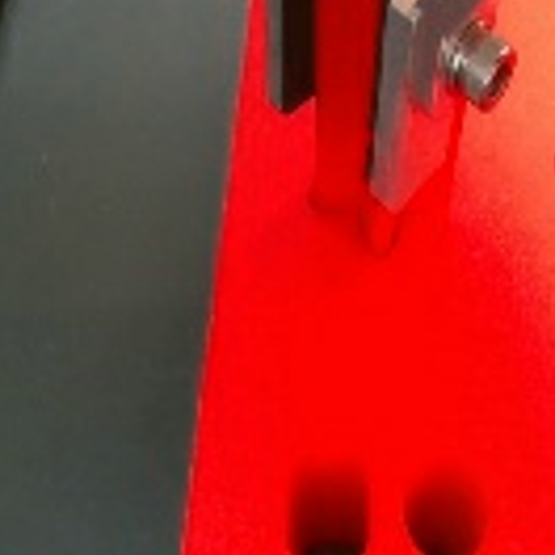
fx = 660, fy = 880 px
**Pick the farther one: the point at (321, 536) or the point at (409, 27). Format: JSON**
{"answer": "point at (321, 536)"}

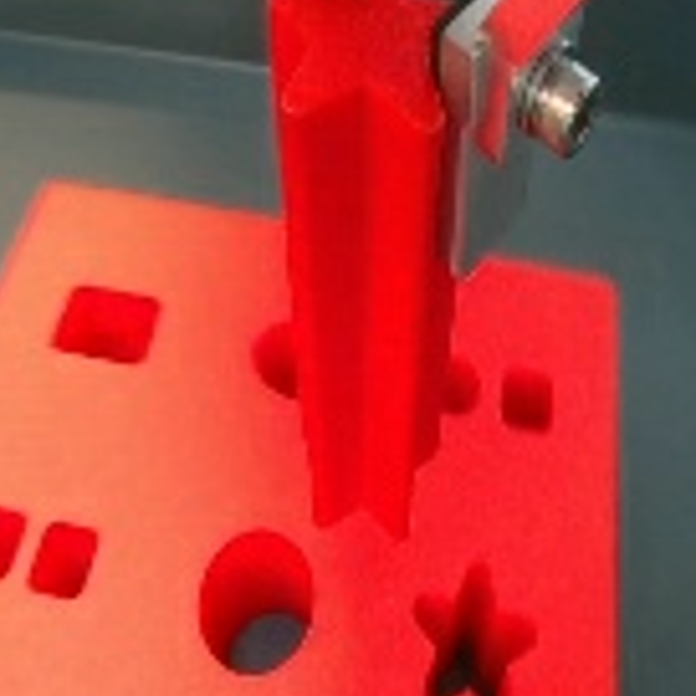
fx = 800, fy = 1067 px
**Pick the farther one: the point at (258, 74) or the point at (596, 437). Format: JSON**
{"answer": "point at (258, 74)"}

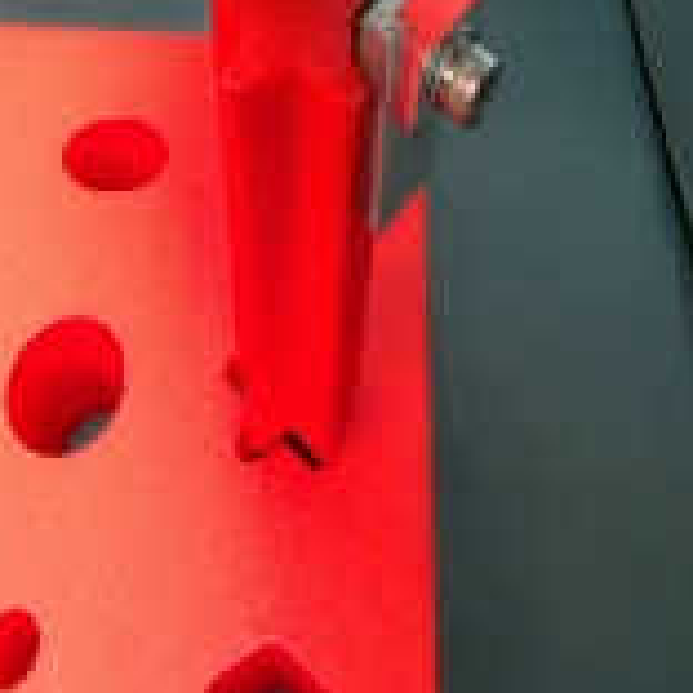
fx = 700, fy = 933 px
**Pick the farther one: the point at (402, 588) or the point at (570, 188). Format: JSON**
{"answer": "point at (570, 188)"}

